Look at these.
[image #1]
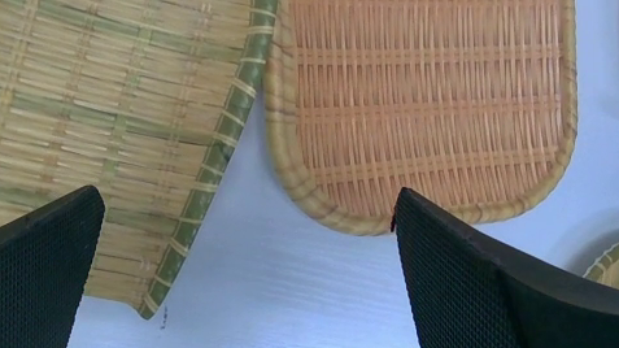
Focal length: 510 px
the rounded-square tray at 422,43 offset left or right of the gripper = Right: 9 centimetres.
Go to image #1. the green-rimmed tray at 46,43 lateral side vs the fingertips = Left.
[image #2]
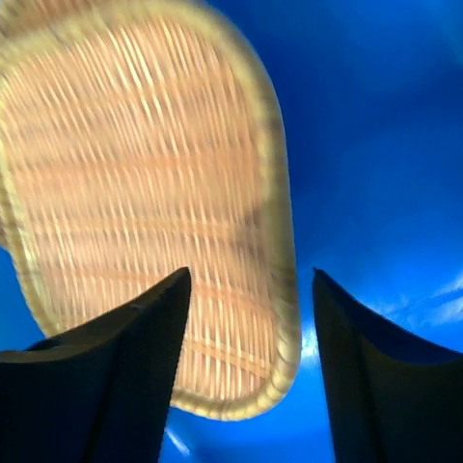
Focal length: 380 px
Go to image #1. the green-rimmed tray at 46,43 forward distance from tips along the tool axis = 10 centimetres.
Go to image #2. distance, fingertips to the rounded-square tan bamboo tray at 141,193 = 9 centimetres.
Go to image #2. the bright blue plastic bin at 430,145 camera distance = 19 centimetres.
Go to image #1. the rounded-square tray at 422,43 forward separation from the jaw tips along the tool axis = 15 centimetres.
